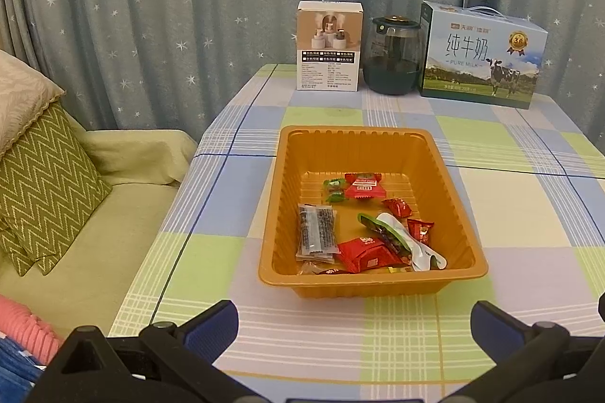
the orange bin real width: 21 centimetres
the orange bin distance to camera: 51 centimetres
